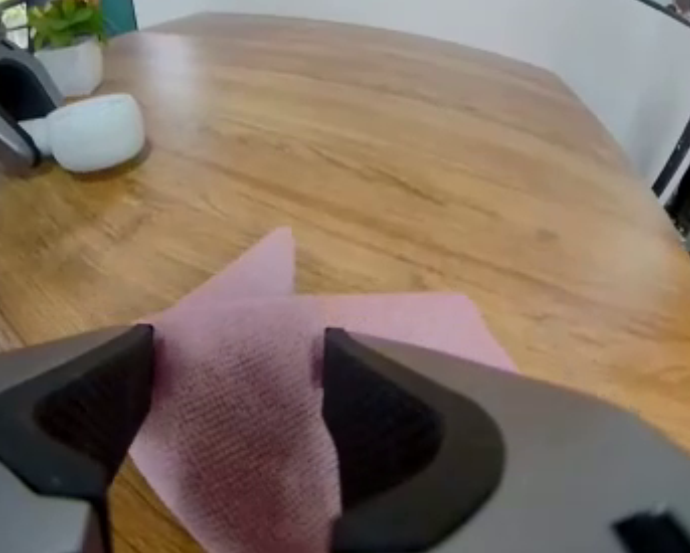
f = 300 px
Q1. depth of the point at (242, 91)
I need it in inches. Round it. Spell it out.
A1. Eleven inches

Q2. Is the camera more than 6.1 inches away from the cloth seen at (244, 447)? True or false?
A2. False

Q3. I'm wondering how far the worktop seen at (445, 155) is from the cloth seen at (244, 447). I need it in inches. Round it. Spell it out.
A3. Ten inches

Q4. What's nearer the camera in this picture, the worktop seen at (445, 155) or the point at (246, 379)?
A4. The point at (246, 379)

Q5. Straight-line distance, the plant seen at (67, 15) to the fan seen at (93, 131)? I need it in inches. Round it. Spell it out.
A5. Nine inches

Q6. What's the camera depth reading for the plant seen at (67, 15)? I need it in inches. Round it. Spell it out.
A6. Six inches

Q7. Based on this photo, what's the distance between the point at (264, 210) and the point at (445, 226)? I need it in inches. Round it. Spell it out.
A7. Five inches

